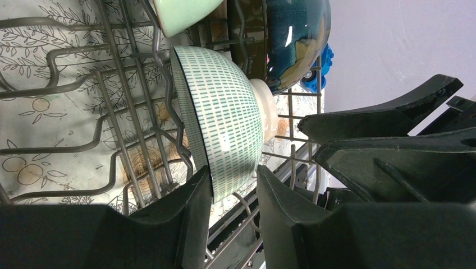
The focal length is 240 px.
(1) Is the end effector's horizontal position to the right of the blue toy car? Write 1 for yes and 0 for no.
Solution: 0
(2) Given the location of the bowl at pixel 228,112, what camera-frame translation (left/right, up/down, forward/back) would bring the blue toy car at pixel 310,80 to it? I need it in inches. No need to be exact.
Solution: 5 left, 4 down, 12 back
